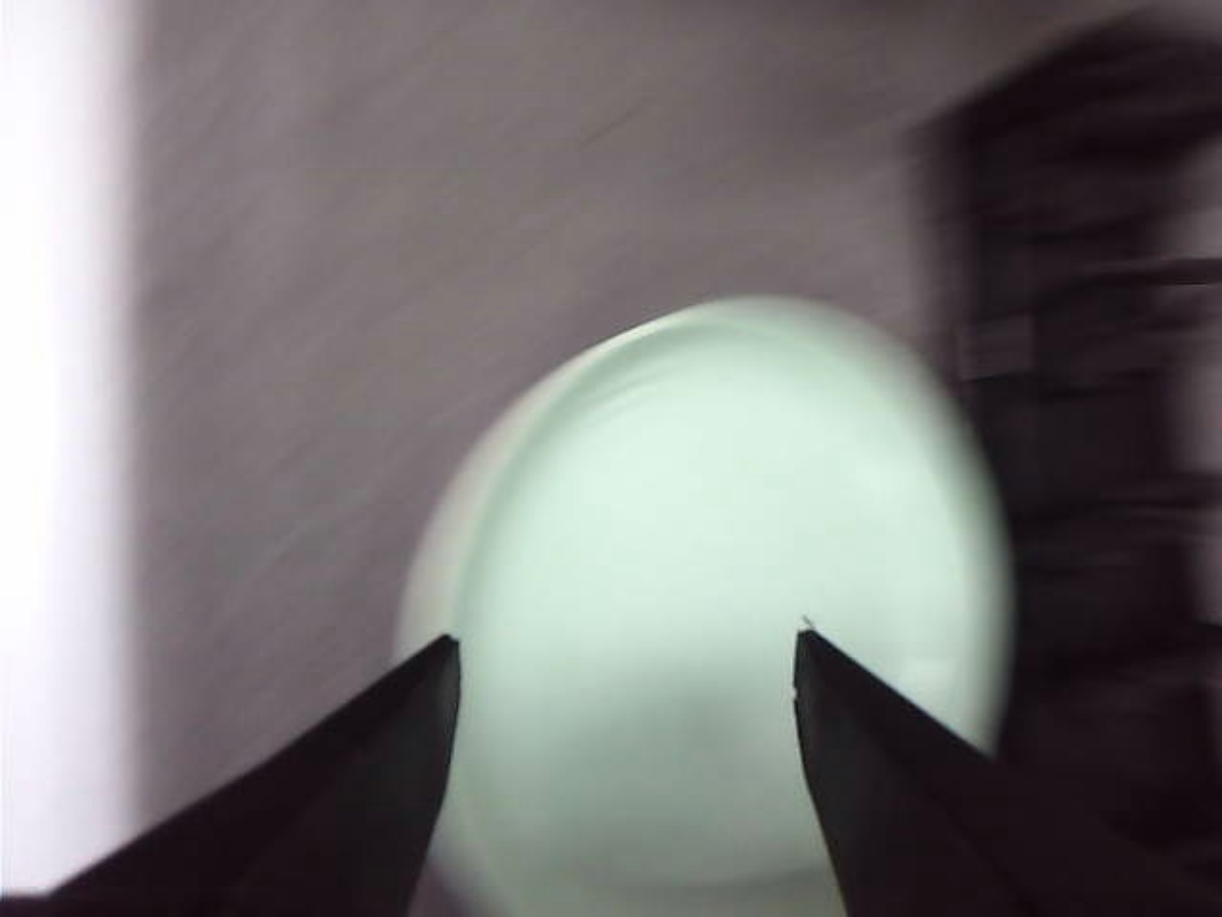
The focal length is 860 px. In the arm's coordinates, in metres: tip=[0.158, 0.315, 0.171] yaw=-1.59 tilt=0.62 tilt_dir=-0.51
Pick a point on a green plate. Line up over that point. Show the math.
Green plate: at (736, 595)
Spot straight below the gripper: (475, 627)
Error right in the image ≈ 0.088 m
Error up in the image ≈ 0.011 m
Image right, in the arm's axes = (cos(yaw), sin(yaw)) = (cos(-1.59), sin(-1.59)) = (-0.019, -1.000)
Image up, in the arm's axes = (-sin(yaw), cos(yaw)) = (1.000, -0.019)
Move = error right · image right + error up · image up = 0.088 · (-0.019, -1.000) + 0.011 · (1.000, -0.019) = (0.009, -0.088) m
Goal = tip + move = (0.158, 0.315) + (0.009, -0.088) = (0.167, 0.227) m
Distance to move = √(0.009² + (-0.088)²) = 0.088 m
Lined up before moving (within 0.02 m)? 0.088 ≥ 0.02, so no
